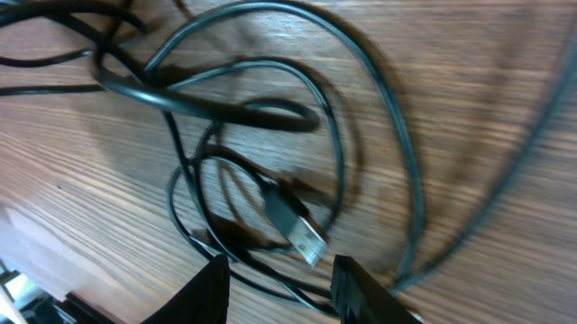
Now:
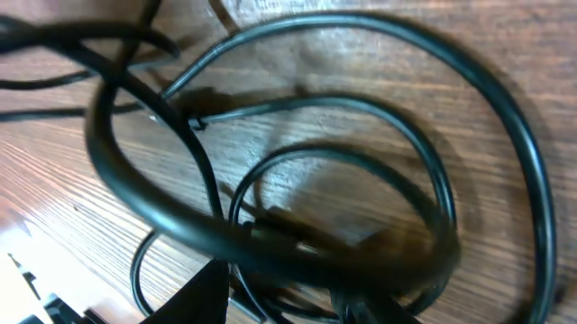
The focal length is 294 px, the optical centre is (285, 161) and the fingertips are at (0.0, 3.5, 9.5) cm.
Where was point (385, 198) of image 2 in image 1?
[305, 145]
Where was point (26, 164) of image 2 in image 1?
[9, 147]
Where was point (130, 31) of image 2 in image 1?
[113, 9]
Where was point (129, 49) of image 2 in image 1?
[113, 24]
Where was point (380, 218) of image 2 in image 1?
[303, 162]
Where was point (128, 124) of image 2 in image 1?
[108, 101]
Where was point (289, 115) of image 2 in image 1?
[236, 85]
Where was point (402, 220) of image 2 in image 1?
[318, 160]
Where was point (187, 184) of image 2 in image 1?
[161, 150]
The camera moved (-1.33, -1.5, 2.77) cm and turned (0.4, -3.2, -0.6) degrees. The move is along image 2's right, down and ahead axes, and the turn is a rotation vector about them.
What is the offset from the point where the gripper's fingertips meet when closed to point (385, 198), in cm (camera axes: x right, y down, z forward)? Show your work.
Same point in image 1: (305, 145)
Lens distortion: small
Without the rotation = (305, 145) rotated by (-0.4, 3.2, 0.6) degrees = (322, 147)
Shift in x = 322 - 385 = -63 px
Pixels from centre = 322 - 285 = 37 px
Depth = (focal length * move right - pixels from centre * move ahead) / shift = (294 * (-1.33) - 37 * 2.77) / (-63) = (-391.02 - 102.49) / (-63) = -493.51 / (-63) = 7.8 cm
Right of the camera = (x - centre x) * depth / focal length = (385 - 285) * 7.8 / 294 = 2.7 cm
Down from the camera = (y - centre y) * depth / focal length = (198 - 161) * 7.8 / 294 = 1.0 cm
From the fingertips = (right, down, depth) - fingertips = (2.7, 1.0, 7.8) - (0.0, 3.5, 9.5) = (2.7, -2.5, -1.7) cm
Between the fingers? no
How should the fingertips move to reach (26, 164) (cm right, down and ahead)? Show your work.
Same point in image 1: (9, 147)
Lens distortion: small
Without the rotation = (9, 147) rotated by (-0.4, 3.2, 0.6) degrees = (39, 147)
Shift in y = 147 - 164 = -17 px
Pixels from centre = 147 - 161 = -14 px
Depth = (focal length * move down - pixels from centre * move ahead) / shift = (294 * (-1.5) - (-14) * 2.77) / (-17) = (-441 - (-38.78)) / (-17) = -402.22 / (-17) = 23.7 cm
Right of the camera ≈ -21.2 cm
Down from the camera ≈ 0.3 cm
From the fingertips = (right, down, depth) - fingertips = (-21.2, 0.3, 23.7) - (0.0, 3.5, 9.5) = (-21.2, -3.2, 14.2) cm
Between the fingers? no
